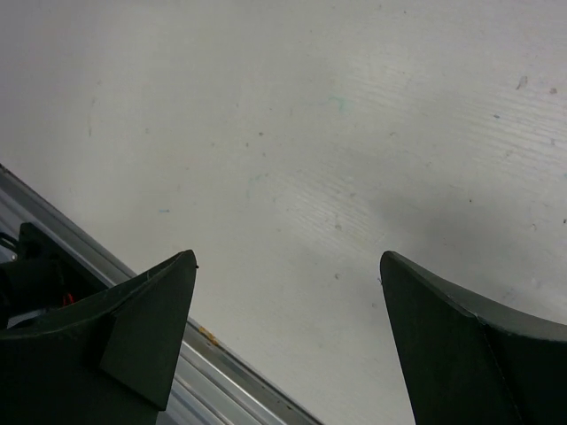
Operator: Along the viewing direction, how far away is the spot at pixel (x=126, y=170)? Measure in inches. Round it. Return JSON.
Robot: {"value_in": 14}
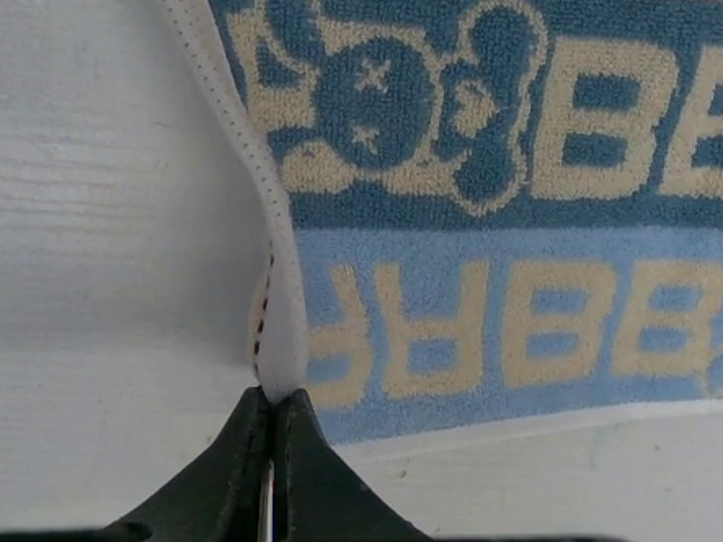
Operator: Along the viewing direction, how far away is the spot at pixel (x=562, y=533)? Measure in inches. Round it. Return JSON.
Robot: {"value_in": 10}
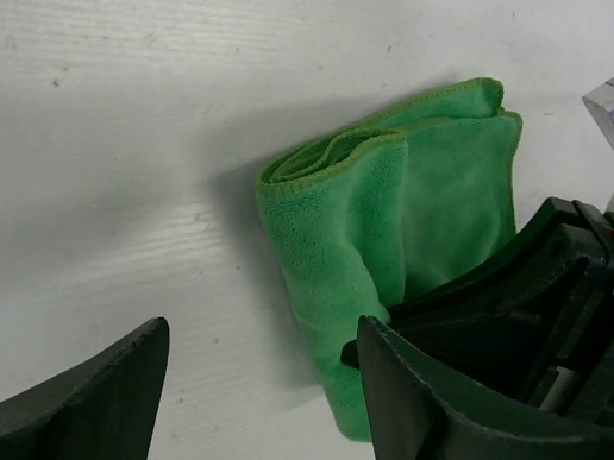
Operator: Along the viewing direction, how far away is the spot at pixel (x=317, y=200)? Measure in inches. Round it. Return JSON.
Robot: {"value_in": 8}
